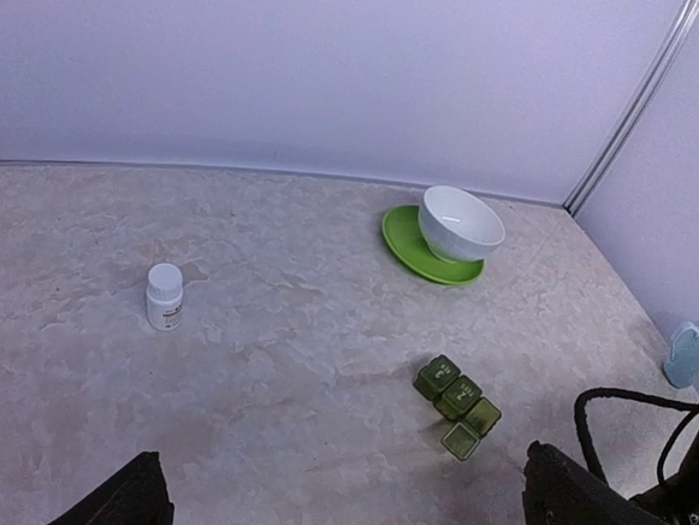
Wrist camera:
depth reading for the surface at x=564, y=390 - 46 cm.
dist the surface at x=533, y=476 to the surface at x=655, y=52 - 94 cm.
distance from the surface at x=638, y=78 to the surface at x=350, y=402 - 85 cm.
